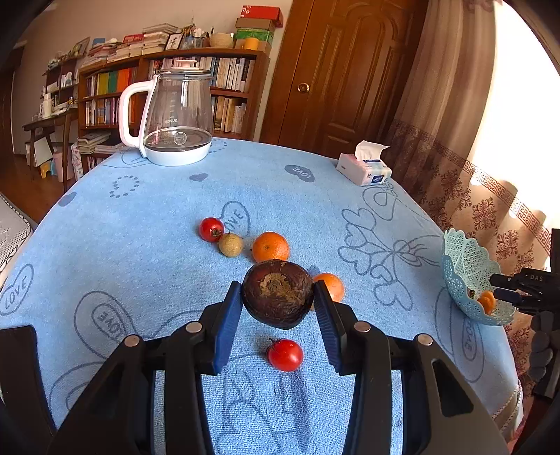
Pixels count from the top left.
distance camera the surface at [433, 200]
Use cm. Close to 89.1 cm.
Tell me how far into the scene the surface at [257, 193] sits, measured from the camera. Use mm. Approximately 341 mm.
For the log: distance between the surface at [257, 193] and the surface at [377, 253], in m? The distance is about 0.209 m.
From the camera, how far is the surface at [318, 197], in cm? That's 37.6 cm.
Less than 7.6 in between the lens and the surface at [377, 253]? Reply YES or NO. NO.
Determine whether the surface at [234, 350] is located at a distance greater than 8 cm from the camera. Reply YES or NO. YES.
